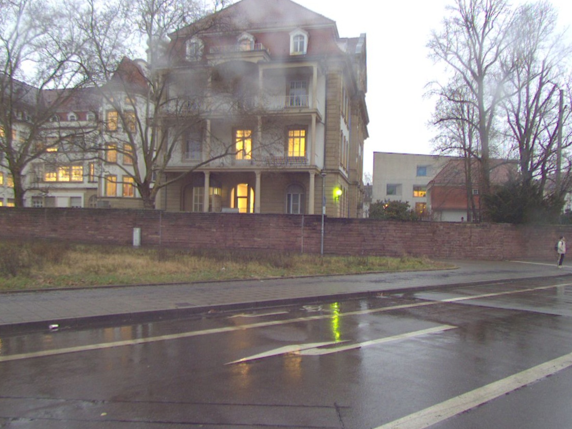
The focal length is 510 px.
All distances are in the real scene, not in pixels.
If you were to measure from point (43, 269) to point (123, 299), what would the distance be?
4.02m

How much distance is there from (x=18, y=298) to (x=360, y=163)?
54181mm

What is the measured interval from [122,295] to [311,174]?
31003 millimetres

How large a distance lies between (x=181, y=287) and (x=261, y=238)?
62.4 ft

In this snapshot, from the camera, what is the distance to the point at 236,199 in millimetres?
45018

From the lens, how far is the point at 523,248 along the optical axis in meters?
34.0

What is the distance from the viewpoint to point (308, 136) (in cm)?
4376

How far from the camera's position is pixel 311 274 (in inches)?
647

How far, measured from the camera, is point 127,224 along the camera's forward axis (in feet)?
108

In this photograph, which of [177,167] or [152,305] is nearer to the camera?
[152,305]

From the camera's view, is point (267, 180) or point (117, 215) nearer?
point (117, 215)

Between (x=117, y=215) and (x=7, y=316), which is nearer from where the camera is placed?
(x=7, y=316)

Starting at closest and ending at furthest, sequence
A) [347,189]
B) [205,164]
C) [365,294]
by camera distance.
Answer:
[365,294]
[205,164]
[347,189]

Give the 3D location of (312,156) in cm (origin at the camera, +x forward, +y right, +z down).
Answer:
(4069, 204, -438)

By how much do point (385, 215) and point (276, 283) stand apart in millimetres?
18263

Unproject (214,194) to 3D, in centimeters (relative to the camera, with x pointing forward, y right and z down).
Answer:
(4293, -603, -164)

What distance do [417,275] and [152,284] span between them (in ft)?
32.1

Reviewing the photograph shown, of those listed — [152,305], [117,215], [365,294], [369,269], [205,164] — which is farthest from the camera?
[205,164]

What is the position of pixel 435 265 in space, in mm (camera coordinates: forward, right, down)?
(21920, 6262, 2093)

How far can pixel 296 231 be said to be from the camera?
101 feet

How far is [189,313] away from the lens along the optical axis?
9.72 m

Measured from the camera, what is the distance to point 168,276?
13.3m

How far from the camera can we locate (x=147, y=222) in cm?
3264
